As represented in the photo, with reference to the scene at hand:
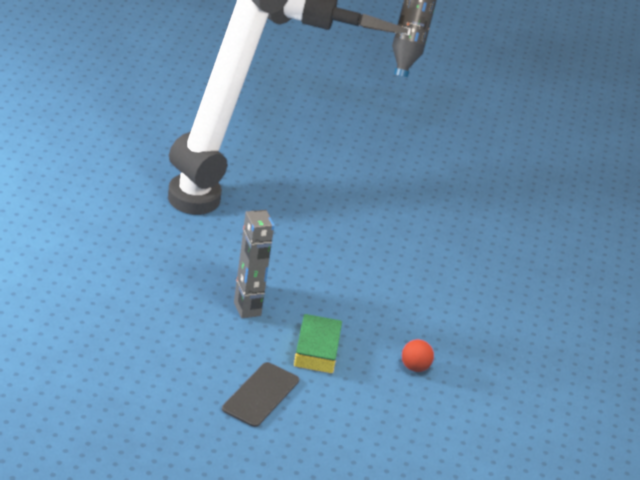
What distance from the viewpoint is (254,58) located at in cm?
347.4

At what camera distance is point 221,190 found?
299.0 cm

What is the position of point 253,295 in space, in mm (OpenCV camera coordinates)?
(-118, 98, 2712)

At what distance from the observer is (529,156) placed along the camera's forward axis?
329.9 centimetres

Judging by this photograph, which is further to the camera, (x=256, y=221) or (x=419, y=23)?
(x=419, y=23)

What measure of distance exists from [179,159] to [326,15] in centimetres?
46.8

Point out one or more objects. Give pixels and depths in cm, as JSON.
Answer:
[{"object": "phone", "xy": [260, 394], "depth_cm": 257.4}, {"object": "box", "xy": [253, 263], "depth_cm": 266.6}]

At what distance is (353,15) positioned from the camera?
10.268 ft

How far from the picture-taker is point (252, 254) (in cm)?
265.2

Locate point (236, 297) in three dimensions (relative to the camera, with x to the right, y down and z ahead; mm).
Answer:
(-150, 103, 2751)

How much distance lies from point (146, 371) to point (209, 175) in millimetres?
488

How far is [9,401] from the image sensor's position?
2.49m

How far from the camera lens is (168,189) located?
298.3cm

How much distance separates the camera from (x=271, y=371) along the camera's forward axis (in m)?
2.62

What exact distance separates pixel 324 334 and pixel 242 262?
192mm

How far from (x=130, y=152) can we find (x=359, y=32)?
78.1 centimetres

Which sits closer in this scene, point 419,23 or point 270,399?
point 270,399
